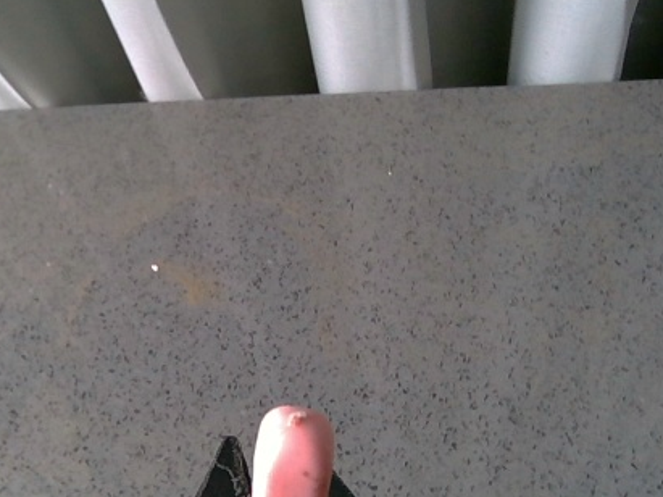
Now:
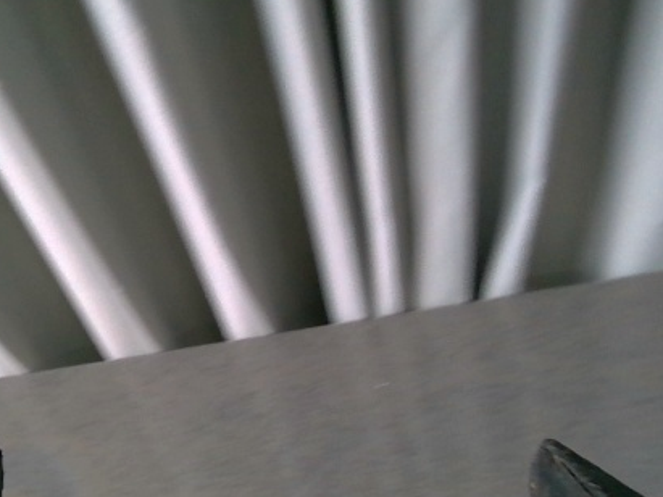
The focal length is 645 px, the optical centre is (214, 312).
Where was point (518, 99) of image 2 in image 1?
out of view
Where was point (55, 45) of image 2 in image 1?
out of view
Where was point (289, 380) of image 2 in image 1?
[657, 153]
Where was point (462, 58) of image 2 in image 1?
out of view
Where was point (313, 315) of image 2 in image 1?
out of view
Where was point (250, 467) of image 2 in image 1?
[603, 281]
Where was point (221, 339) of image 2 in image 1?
[505, 82]
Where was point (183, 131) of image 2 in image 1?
out of view
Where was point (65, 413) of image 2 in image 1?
[272, 161]
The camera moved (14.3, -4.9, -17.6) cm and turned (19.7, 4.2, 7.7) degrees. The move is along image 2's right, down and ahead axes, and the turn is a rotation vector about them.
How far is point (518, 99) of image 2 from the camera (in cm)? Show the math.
In image 1: out of view, so can't triangulate
Depth by eye ≈ 44.1 cm
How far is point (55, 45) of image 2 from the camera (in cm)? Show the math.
In image 1: out of view, so can't triangulate
Depth by eye ≈ 48.0 cm
